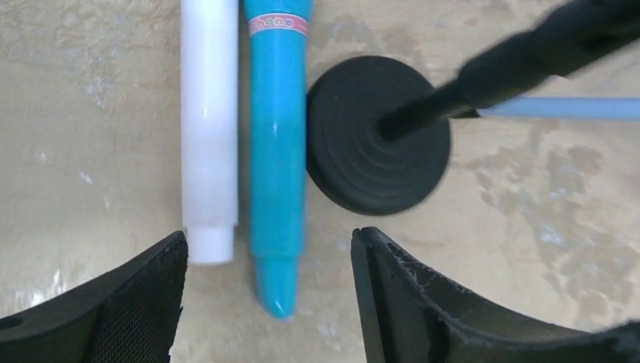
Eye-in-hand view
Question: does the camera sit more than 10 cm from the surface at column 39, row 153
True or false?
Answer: true

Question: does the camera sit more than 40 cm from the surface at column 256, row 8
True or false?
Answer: false

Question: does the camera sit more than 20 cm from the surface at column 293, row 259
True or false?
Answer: true

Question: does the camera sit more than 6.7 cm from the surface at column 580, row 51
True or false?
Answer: true

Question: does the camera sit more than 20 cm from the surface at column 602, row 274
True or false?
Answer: true

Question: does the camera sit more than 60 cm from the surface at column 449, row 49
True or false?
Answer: false

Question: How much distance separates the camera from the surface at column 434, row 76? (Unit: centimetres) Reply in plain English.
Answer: Relative to the camera, the surface at column 434, row 76 sits at a depth of 32.4 cm.

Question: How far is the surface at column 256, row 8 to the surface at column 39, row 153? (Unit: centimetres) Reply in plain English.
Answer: As the crow flies, the surface at column 256, row 8 to the surface at column 39, row 153 is 14.9 cm.

